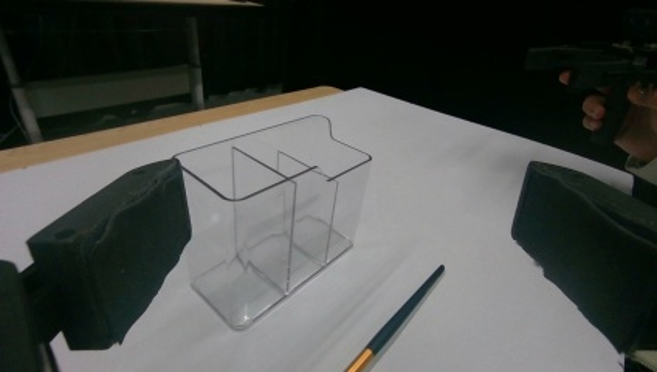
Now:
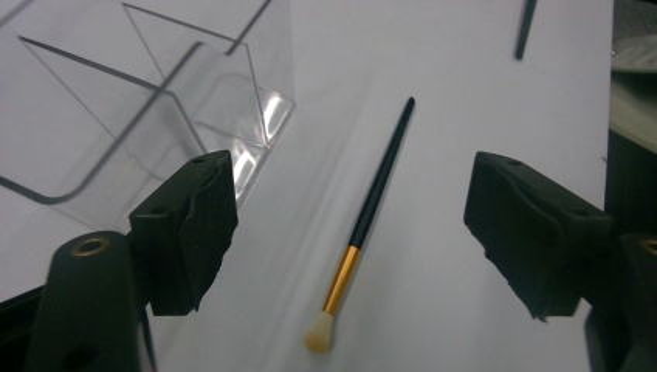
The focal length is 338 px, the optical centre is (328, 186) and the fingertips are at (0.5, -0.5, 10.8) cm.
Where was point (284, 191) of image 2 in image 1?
[326, 297]
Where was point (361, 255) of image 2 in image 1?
[375, 362]
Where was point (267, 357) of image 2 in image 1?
out of view
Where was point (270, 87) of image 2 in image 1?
[339, 230]
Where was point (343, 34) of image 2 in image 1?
[400, 215]
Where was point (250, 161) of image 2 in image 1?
[308, 270]
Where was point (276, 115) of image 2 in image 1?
[337, 248]
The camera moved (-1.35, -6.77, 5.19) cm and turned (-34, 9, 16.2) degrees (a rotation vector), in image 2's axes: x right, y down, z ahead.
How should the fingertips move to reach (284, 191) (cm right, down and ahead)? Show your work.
Same point in image 1: (326, 297)
Lens distortion: small
With the camera's turn undone = (326, 297) rotated by (34, -9, -16.2) degrees = (274, 97)
Disparity in y = 97 − 191 = -94 px
Pixels from centre = 97 − 186 = -89 px
Depth = (focal length × move down − pixels from centre × move ahead) / disparity = (338 × (-6.77) − (-89) × 5.19) / (-94) = (-2288.26 − (-461.91)) / (-94) = -1826.35 / (-94) = 19.4 cm
Right of the camera = (x − centre x) × depth / focal length = (284 − 328) × 19.4 / 338 = -2.5 cm
Down from the camera = (y − centre y) × depth / focal length = (191 − 186) × 19.4 / 338 = 0.3 cm
From the fingertips = (right, down, depth) − fingertips = (-2.5, 0.3, 19.4) − (0.5, -0.5, 10.8) = (-3.0, 0.8, 8.6) cm
Between the fingers? no
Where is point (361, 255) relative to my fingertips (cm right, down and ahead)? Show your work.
Same point in image 1: (375, 362)
Lens distortion: small
With the camera's turn undone = (375, 362) rotated by (34, -9, -16.2) degrees = (334, 138)
Disparity in y = 138 − 255 = -117 px
Pixels from centre = 138 − 186 = -48 px
Depth = (focal length × move down − pixels from centre × move ahead) / disparity = (338 × (-6.77) − (-48) × 5.19) / (-117) = (-2288.26 − (-249.12)) / (-117) = -2039.14 / (-117) = 17.4 cm
Right of the camera = (x − centre x) × depth / focal length = (361 − 328) × 17.4 / 338 = 1.7 cm
Down from the camera = (y − centre y) × depth / focal length = (255 − 186) × 17.4 / 338 = 3.6 cm
From the fingertips = (right, down, depth) − fingertips = (1.7, 3.6, 17.4) − (0.5, -0.5, 10.8) = (1.2, 4.1, 6.6) cm
Between the fingers? no
